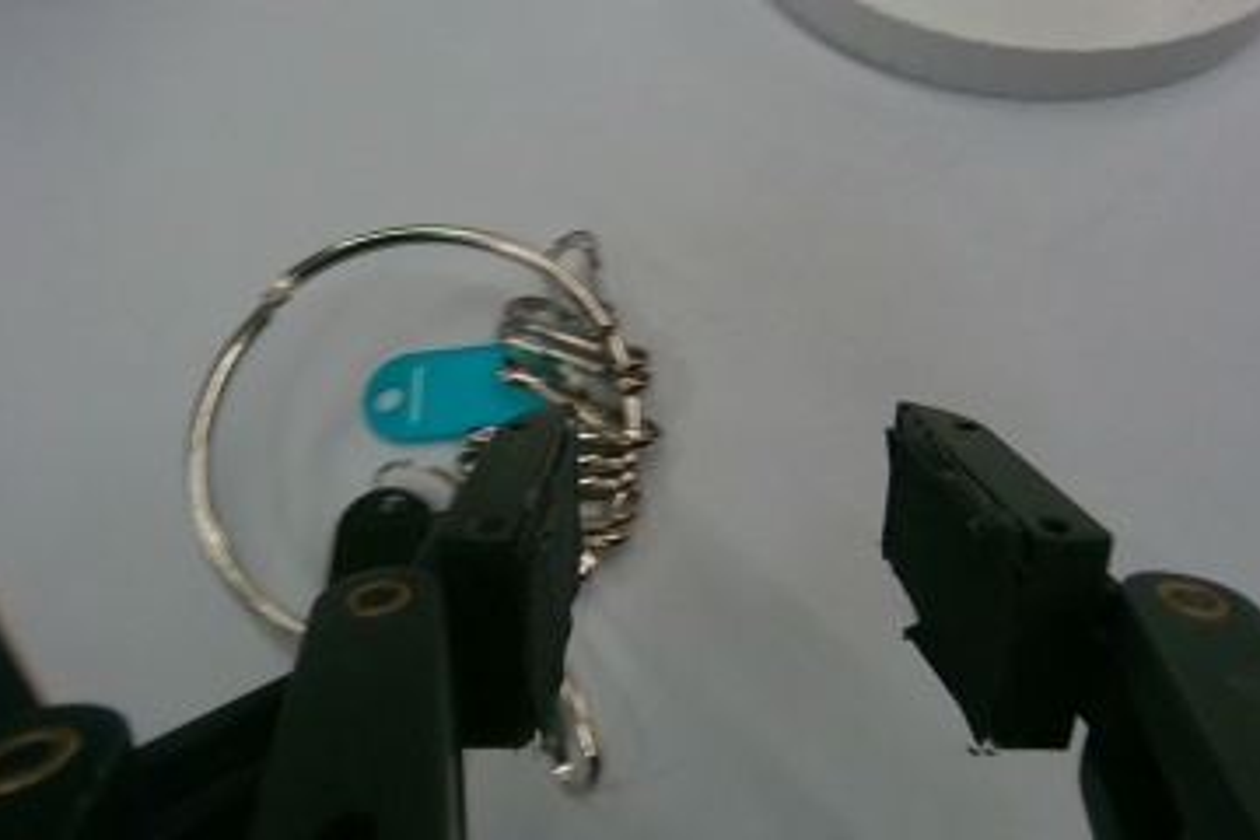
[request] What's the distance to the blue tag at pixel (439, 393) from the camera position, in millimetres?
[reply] 168 mm
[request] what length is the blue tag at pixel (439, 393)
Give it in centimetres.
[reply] 3.5 cm
